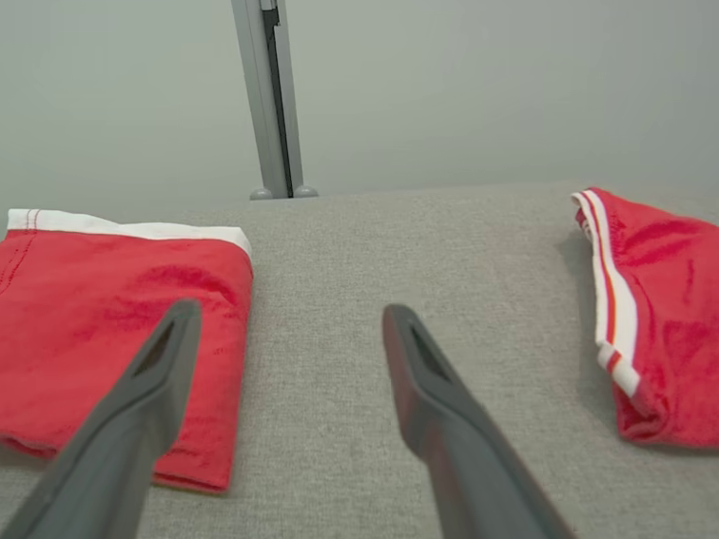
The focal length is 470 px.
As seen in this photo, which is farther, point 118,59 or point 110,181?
point 110,181

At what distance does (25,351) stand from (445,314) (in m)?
0.217

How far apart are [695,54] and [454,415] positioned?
28.17 inches

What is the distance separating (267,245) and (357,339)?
0.401 feet

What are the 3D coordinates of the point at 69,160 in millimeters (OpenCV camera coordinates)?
(-452, -174, 676)

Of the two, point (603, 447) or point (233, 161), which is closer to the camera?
point (603, 447)

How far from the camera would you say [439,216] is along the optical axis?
0.377 meters

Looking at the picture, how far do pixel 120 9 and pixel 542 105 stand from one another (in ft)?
1.837

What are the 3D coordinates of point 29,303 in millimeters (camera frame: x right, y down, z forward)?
(-163, 16, 208)

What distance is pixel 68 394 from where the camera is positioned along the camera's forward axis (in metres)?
0.179

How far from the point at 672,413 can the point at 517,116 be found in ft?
1.746

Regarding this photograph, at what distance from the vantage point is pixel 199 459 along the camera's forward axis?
17.3cm

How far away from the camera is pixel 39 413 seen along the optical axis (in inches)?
6.70

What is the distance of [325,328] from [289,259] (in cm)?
8.1

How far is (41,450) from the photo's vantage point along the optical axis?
0.625 ft

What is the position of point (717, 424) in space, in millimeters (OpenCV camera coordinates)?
(141, 61, 194)

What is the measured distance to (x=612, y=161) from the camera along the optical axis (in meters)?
0.688

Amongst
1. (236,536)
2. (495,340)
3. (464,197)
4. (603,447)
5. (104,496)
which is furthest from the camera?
(464,197)

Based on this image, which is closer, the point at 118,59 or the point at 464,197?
the point at 464,197

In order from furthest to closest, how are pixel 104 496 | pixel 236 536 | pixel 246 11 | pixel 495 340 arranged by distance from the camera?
1. pixel 246 11
2. pixel 495 340
3. pixel 236 536
4. pixel 104 496

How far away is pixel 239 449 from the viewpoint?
0.198 m

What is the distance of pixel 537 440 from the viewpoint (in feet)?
0.671

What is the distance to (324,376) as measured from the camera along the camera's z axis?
231 millimetres
